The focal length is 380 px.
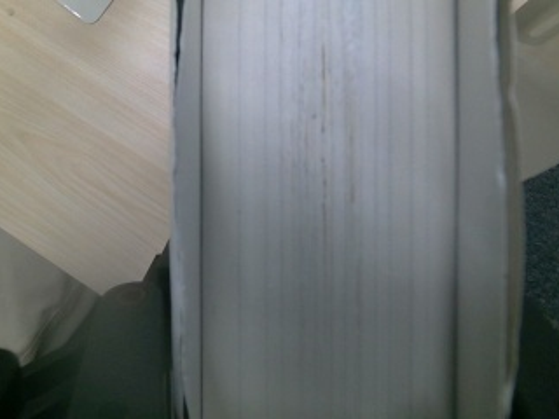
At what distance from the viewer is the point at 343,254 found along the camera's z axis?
0.064m

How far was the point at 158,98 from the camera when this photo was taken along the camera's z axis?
0.943ft

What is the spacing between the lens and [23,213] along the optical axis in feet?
0.943

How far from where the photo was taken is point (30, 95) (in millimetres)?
288

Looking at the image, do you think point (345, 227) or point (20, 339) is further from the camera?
point (20, 339)

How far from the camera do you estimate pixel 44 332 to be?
39.1cm

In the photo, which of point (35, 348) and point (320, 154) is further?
point (35, 348)

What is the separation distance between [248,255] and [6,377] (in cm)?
4.1

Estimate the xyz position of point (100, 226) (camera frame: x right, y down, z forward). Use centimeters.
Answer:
(-14.0, 1.3, 28.7)

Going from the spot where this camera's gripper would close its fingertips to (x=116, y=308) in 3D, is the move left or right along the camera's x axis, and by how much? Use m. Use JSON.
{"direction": "left", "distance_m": 0.032}

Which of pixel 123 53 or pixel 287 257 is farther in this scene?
pixel 123 53

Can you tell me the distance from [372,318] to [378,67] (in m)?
0.042

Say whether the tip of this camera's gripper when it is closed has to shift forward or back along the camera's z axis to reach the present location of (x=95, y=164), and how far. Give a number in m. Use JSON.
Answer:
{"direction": "forward", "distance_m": 0.175}

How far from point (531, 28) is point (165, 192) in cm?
28.1

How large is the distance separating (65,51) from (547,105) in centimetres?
36.4

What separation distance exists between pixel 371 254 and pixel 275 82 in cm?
3.3

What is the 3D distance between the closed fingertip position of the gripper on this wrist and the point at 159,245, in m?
0.198

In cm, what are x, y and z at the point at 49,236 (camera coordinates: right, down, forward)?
(-18.1, 2.1, 28.7)

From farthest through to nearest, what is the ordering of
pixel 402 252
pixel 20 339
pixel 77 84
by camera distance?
pixel 20 339 → pixel 77 84 → pixel 402 252

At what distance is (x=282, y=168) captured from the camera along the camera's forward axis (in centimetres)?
6.4

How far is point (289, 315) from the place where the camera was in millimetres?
64

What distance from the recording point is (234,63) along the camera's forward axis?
0.064 m

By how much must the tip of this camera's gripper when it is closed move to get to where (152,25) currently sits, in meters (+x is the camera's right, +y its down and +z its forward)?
(-0.100, -0.150, 0.175)

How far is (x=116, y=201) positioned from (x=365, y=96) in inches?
10.39

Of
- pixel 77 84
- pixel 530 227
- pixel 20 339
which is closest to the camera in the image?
pixel 77 84

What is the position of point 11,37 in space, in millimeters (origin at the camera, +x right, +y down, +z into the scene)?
(-215, -139, 289)

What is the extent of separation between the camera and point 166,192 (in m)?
0.286
